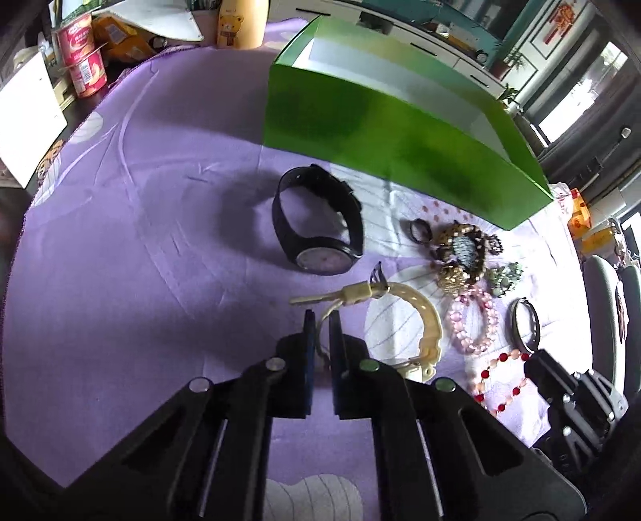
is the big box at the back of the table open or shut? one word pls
Open

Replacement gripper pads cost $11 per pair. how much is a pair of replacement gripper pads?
A pair of replacement gripper pads costs $11.

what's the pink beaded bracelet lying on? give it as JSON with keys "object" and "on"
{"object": "pink beaded bracelet", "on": "tablecloth"}

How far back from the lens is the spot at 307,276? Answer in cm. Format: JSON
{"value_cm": 14.6}

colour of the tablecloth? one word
Purple

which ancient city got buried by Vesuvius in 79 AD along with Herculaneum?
Pompeii

